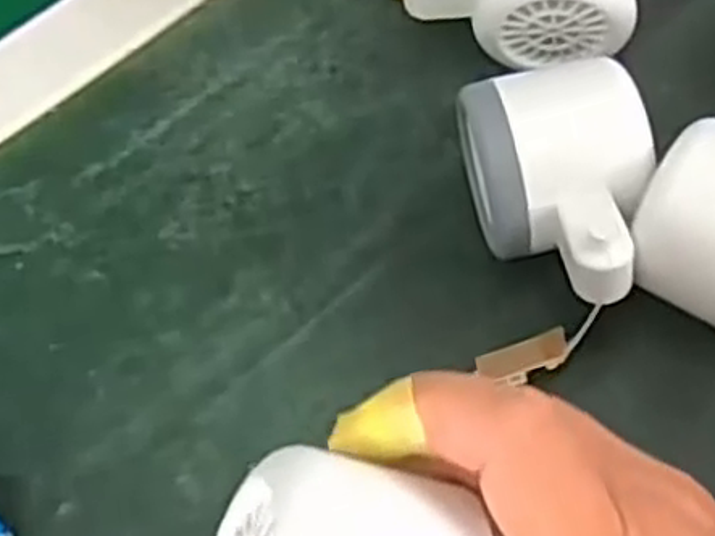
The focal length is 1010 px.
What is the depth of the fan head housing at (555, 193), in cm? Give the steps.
Edge pixels: (592, 57), (592, 305)
Real size ≈ 8.0 cm
Size in the image = 305 − 57 = 248 px
Depth = focal length × real size / size in the image = 1010 × 8.0 / 248 = 32.6 cm
